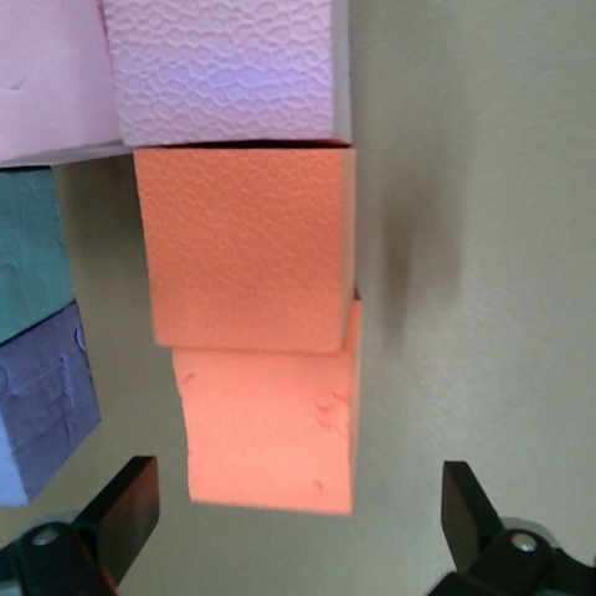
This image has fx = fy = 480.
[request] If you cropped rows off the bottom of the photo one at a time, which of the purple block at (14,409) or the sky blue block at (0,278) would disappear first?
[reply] the purple block
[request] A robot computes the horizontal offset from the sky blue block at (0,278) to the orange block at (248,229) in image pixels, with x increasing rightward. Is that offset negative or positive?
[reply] positive
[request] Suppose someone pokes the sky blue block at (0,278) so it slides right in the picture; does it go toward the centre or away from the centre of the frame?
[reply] toward the centre
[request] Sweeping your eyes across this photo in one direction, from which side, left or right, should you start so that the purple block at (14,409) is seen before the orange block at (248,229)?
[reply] left
